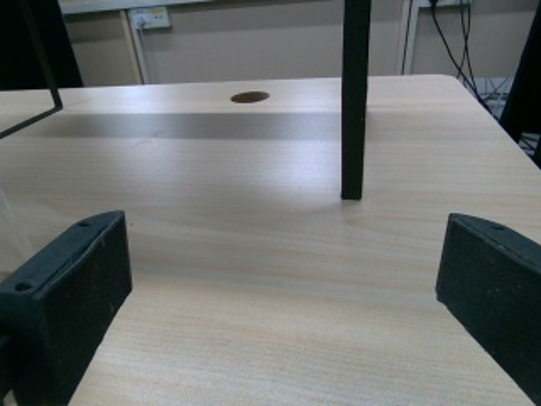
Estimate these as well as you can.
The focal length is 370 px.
Distance from pixel column 398, row 261 to pixel column 295, row 359?
a. 13.3 centimeters
b. 7.6 centimeters
Answer: b.
How far into the scene is pixel column 295, row 359, counting from the camera?
a. 19.9 centimeters
b. 13.9 centimeters
Answer: b.
Between pixel column 139, row 76 and pixel column 371, row 386, how far is it?
a. 87.8 centimeters
b. 174.1 centimeters
Answer: b.
Is pixel column 398, row 261 in front of pixel column 139, row 76, as seen from the camera?
a. No
b. Yes
Answer: b.
In terms of distance to the camera, which is greater: pixel column 371, row 386 or pixel column 359, row 51?
a. pixel column 371, row 386
b. pixel column 359, row 51
Answer: b.
Would you say pixel column 142, row 39 lies more than 400 centimeters from where the camera is?
a. No
b. Yes
Answer: a.
Compute the depth of pixel column 234, row 264 in camera coordinates.
a. 18.6 centimeters
b. 33.6 centimeters
Answer: a.
